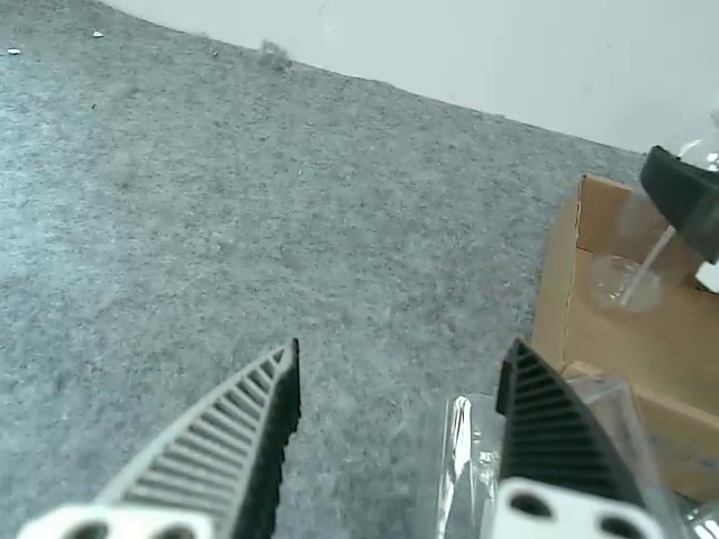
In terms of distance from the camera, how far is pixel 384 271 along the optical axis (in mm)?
343

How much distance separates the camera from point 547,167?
17.90 inches

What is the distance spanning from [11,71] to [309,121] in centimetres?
26.5

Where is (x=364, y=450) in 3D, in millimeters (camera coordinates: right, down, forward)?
(3, 89, 257)

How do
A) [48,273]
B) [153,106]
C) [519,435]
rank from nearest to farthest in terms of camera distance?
1. [519,435]
2. [48,273]
3. [153,106]

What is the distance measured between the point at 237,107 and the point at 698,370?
410mm

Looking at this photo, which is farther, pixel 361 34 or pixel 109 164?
pixel 361 34

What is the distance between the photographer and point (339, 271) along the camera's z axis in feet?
1.106

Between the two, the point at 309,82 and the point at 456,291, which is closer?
the point at 456,291

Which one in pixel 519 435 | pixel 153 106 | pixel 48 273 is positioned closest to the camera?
pixel 519 435

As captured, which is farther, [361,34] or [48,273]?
[361,34]

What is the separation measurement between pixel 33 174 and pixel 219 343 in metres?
0.202

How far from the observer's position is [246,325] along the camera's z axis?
296 mm

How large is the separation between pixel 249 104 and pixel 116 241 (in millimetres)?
197

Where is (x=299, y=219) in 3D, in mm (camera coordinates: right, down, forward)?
(-43, -40, 367)

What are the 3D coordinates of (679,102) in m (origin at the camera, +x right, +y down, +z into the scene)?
(0.297, -0.159, 0.471)

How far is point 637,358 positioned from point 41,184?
1.380 ft

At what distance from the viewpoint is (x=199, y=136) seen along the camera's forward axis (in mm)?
416

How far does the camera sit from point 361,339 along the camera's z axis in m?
0.301

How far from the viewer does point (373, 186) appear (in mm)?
405

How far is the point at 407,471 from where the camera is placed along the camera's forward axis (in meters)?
0.254

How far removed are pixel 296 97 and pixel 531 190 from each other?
0.233 metres

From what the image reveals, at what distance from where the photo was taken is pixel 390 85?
514 millimetres
